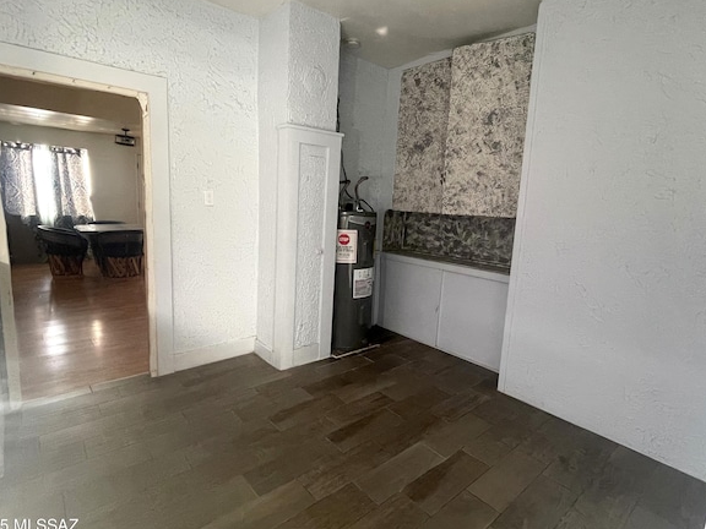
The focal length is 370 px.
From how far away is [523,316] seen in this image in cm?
250

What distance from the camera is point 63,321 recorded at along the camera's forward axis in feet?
12.2

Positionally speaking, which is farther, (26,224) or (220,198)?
(26,224)

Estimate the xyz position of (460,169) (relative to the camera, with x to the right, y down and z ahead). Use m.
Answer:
(0.90, -0.80, 3.07)

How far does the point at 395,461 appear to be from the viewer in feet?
6.31

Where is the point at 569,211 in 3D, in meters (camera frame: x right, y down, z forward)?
(1.32, -0.33, 2.25)

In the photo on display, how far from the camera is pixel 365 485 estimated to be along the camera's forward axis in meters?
1.75

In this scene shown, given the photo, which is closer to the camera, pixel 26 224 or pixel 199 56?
pixel 199 56

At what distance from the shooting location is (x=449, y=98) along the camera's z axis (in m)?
3.31

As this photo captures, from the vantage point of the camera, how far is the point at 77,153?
23.1ft

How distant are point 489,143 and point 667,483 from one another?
2324mm

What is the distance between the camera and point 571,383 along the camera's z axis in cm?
232

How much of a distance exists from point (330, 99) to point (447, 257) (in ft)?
5.80

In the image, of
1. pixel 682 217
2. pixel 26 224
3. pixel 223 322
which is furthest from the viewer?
pixel 26 224

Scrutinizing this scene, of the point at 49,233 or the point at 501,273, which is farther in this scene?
the point at 49,233

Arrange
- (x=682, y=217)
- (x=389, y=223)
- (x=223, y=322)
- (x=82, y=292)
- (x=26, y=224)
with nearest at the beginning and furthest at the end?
(x=682, y=217) → (x=223, y=322) → (x=389, y=223) → (x=82, y=292) → (x=26, y=224)

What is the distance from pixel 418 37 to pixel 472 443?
3.05 m

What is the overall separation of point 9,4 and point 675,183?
11.8 feet

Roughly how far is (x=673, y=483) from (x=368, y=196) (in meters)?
3.03

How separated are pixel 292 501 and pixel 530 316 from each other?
1.82 metres

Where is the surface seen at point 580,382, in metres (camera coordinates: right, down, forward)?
(1.40, 0.72, 2.28)

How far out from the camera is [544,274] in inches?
94.1

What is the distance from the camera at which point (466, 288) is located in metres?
3.14
